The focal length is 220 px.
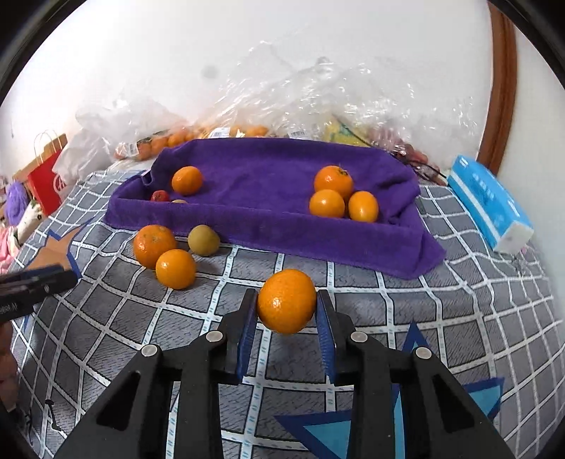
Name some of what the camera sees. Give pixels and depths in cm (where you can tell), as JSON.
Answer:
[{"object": "blue tissue pack", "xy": [491, 201]}, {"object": "purple towel tray", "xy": [268, 226], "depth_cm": 17.8}, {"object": "orange", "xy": [187, 180], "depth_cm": 24.2}, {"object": "greenish fruit", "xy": [204, 240], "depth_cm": 17.3}, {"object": "small red fruit", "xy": [160, 196]}]

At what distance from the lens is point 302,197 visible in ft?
0.82

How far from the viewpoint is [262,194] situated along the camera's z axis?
0.834 feet

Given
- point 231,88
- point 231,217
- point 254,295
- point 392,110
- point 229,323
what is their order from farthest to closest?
point 231,88
point 392,110
point 231,217
point 254,295
point 229,323

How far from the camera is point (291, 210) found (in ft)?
0.75

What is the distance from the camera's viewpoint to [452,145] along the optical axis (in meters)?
0.34

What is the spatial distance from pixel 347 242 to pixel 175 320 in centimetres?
14.5

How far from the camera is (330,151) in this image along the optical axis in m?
0.31

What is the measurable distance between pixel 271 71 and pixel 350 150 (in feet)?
0.74

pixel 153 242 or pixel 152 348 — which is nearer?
pixel 152 348

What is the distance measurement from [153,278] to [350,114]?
1.215ft

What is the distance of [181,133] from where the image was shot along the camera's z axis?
0.41m

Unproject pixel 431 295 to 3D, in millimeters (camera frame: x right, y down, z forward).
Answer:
(117, 44, 144)

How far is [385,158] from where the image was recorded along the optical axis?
28.1 centimetres

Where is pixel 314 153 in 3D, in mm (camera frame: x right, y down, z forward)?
(43, -135, 317)

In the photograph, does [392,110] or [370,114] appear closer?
[392,110]

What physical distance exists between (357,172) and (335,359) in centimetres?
28.1

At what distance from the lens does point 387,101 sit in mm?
267
